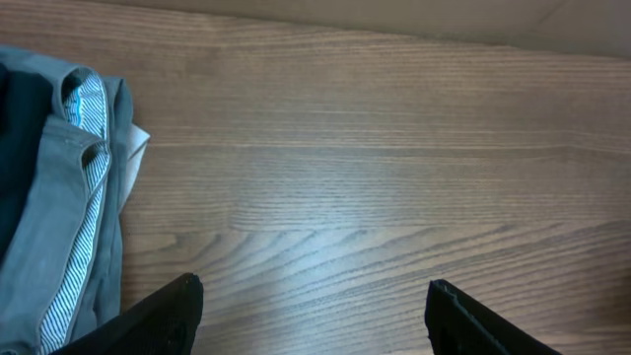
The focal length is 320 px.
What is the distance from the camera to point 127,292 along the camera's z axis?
0.907 feet

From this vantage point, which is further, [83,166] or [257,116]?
[257,116]

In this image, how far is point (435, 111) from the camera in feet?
1.31

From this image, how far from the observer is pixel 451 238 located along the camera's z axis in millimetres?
355

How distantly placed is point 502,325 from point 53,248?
0.26 meters

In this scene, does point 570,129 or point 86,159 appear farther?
point 570,129

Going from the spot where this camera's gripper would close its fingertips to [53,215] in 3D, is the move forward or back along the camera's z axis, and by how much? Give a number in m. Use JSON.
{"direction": "forward", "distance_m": 0.120}

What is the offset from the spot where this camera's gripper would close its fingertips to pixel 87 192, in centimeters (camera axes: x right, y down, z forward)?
(-15.6, -2.4, 12.2)

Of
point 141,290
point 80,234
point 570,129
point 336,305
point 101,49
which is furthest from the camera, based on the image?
point 570,129

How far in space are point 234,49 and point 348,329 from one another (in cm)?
32.4

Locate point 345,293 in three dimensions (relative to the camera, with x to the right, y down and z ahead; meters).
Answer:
(0.029, 0.113, 0.314)

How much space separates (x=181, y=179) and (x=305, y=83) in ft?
0.57

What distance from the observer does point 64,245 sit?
0.21 meters

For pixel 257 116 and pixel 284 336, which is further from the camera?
pixel 257 116

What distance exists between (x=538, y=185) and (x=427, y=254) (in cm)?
18.6

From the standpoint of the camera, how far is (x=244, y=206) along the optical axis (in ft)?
1.04

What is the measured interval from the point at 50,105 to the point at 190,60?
0.531ft

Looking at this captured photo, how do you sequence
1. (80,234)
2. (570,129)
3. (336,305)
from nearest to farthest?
(80,234), (336,305), (570,129)

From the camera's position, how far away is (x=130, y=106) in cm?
27.2

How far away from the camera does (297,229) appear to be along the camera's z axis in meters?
0.32

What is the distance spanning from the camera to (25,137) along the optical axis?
0.20 meters

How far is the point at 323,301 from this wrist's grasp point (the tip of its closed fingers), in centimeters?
22.9

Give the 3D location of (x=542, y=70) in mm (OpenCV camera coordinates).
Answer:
(330, -157, 461)

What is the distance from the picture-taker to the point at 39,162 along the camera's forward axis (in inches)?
8.41

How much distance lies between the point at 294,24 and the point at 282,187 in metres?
0.21

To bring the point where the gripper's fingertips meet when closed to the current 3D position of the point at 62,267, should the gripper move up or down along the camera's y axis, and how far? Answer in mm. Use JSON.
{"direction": "down", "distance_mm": 26}

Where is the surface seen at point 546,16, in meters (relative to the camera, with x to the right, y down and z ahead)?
(0.304, -0.214, 0.418)
